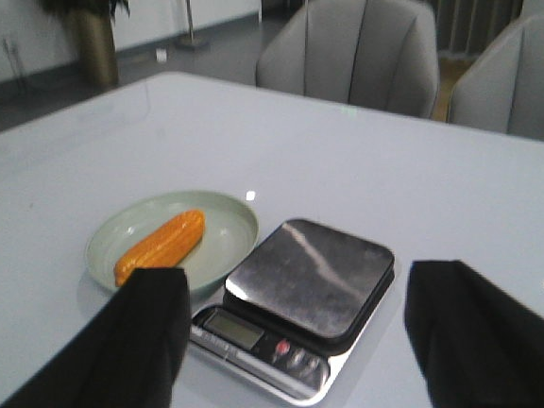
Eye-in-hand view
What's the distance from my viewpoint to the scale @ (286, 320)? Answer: 412 mm from the camera.
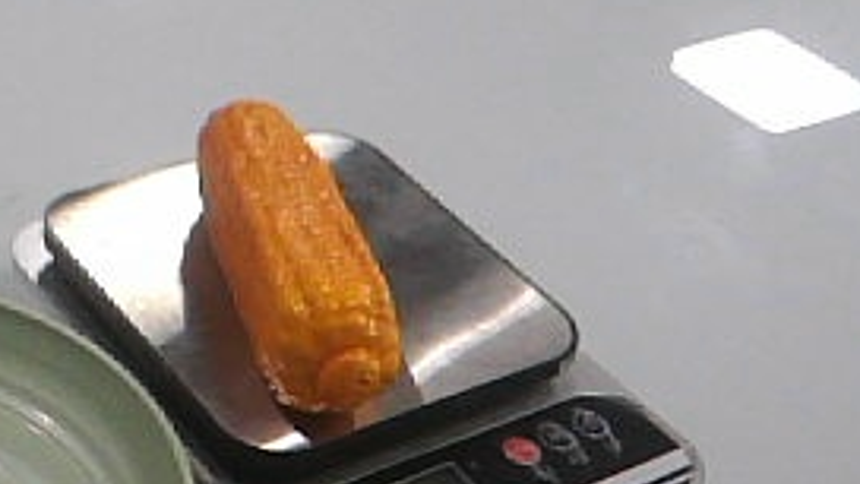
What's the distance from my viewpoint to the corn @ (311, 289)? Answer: 431 mm from the camera.
